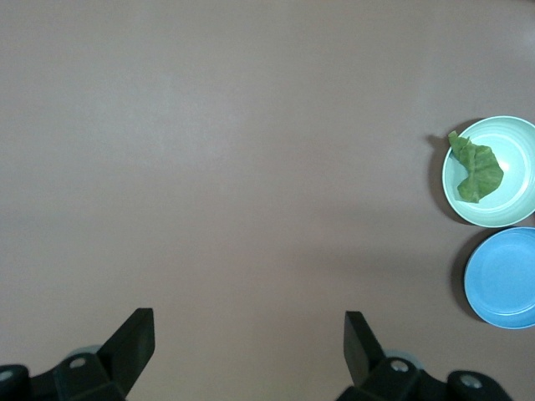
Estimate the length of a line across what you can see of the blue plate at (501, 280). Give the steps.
Actual size ≈ 18.4 cm
Edge pixels: (499, 231), (499, 327)
Apparent size = 327 - 231 = 96 px
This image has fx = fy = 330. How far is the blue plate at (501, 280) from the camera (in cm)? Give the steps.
Distance = focal length × actual size / apparent size = 330 × 18.4 / 96 = 63.2 cm
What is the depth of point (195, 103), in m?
0.584
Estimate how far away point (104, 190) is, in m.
0.603
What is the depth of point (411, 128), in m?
0.589
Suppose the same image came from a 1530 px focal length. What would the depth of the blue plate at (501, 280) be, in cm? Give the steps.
Distance = focal length × actual size / apparent size = 1530 × 18.4 / 96 = 293.2 cm
